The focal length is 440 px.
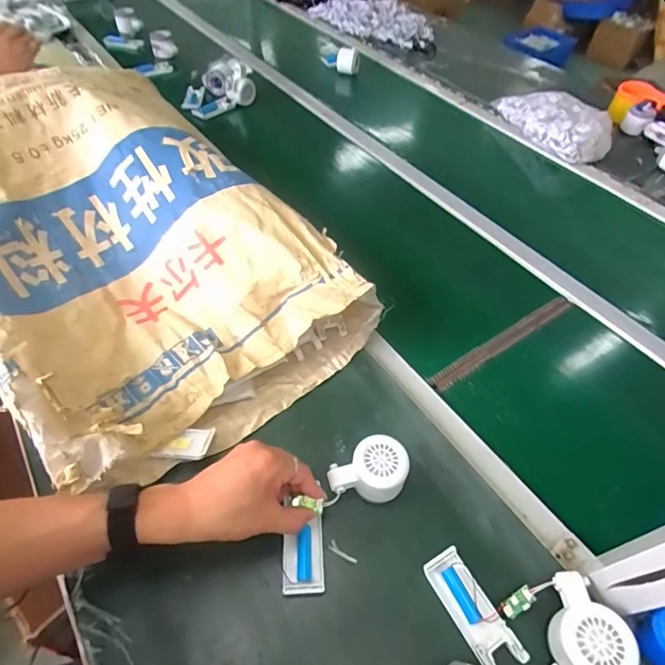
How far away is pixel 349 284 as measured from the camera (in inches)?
20.66

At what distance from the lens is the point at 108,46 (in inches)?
61.37

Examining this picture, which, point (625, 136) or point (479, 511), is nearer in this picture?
point (479, 511)

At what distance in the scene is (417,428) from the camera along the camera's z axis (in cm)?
53.2

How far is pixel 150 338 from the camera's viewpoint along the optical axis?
1.847 feet

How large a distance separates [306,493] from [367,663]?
0.494ft

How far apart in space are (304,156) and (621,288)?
1143 mm

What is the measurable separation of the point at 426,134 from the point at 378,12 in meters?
0.47

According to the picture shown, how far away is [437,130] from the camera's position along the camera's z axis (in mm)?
1720

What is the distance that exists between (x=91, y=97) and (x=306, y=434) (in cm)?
58.2

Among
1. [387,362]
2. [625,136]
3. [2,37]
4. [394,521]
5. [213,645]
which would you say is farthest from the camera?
[625,136]

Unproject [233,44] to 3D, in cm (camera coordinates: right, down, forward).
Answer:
(-36.4, -105.4, 161.6)

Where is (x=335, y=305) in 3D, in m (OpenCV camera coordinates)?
(0.004, -0.032, 0.536)

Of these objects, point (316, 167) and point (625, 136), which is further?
point (316, 167)

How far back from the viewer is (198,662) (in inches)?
15.20

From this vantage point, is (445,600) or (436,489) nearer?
(445,600)

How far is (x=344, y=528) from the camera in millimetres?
458

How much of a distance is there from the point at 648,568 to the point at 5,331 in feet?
2.12

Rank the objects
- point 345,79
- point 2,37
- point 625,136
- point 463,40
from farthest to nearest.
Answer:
point 463,40, point 345,79, point 625,136, point 2,37

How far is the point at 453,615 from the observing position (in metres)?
0.41

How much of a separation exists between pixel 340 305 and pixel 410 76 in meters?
1.10

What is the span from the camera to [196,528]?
0.37 metres

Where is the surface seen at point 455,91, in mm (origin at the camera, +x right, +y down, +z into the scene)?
(353, -687, 1261)
